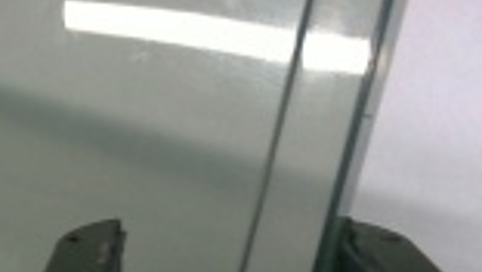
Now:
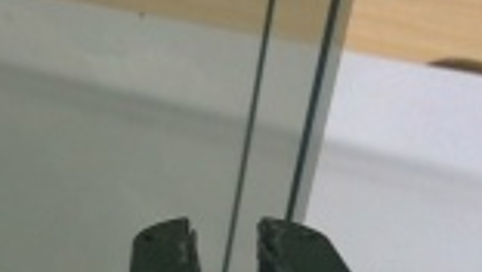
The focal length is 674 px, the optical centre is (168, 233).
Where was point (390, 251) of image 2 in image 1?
[449, 133]
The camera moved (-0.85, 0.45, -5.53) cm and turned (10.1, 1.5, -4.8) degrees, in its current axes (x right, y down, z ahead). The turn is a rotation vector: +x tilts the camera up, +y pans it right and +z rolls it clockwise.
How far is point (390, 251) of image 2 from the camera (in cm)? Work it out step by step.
In image 1: (449, 133)
Lens distortion: small
With the camera's turn undone = (449, 133) rotated by (-10.1, -1.5, 4.8) degrees = (429, 275)
Shift in x = 429 - 390 = 39 px
Pixels from centre = 429 - 168 = 261 px
Depth = (focal length * move right - pixels from centre * move ahead) / shift = (674 * (-0.85) - 261 * (-5.53)) / 39 = (-572.9 - (-1443.33)) / 39 = 870.43 / 39 = 22.3 cm
